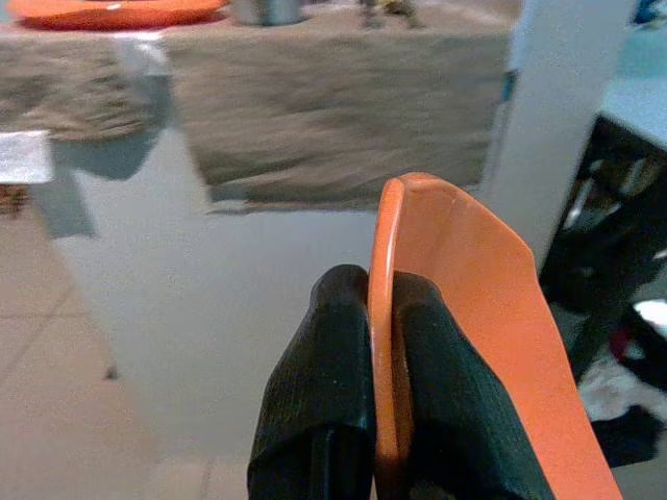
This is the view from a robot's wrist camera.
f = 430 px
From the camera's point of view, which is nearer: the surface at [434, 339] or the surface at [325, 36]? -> the surface at [434, 339]
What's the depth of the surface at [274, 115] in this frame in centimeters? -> 43.8 centimetres
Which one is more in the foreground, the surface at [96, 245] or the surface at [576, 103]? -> the surface at [576, 103]
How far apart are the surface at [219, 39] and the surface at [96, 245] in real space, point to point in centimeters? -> 32.0 centimetres
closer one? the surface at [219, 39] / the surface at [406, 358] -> the surface at [406, 358]
